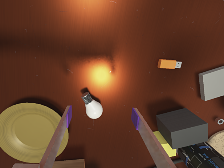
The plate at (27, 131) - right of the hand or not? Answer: nope
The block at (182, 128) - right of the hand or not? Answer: yep
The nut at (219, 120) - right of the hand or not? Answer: yep
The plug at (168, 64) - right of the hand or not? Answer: yep
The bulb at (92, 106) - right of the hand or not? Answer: nope
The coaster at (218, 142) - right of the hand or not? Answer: yep
